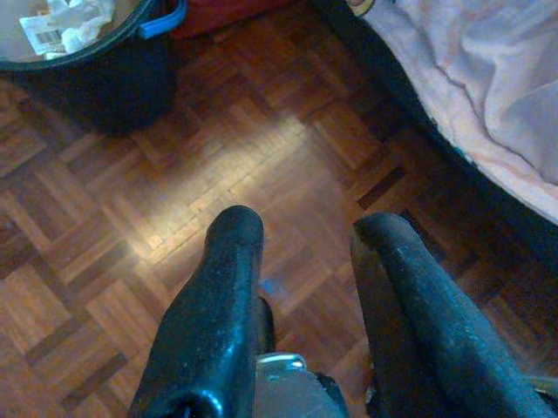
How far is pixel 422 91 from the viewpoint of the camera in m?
0.47

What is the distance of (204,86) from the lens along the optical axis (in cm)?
70.0

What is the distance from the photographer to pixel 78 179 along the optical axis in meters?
0.65

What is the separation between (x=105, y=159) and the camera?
2.176 ft

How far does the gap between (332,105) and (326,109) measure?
0.051 feet

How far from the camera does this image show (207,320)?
2.31 inches

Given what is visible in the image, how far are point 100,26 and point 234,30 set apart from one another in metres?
0.30

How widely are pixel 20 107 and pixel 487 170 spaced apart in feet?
2.61

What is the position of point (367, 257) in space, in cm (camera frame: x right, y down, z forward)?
(2.2, 1.2, 8.9)

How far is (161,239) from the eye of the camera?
0.65 metres

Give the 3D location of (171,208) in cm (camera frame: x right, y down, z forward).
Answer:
(-20.2, -0.2, 65.6)

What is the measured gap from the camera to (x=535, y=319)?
0.67 meters

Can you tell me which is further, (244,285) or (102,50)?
(102,50)

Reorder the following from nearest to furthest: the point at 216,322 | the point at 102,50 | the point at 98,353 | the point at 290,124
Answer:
the point at 216,322 → the point at 102,50 → the point at 98,353 → the point at 290,124

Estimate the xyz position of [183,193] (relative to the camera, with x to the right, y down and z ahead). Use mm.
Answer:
(-181, -30, 662)

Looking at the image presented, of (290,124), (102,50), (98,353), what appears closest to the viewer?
(102,50)

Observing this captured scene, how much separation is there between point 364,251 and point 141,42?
44.4cm

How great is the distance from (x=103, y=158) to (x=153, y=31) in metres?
0.33

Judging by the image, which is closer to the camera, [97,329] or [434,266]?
[434,266]

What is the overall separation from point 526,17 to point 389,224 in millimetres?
456

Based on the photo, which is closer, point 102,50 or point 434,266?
point 434,266

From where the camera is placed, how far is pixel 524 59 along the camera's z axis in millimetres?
410

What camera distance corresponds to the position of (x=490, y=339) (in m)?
0.06
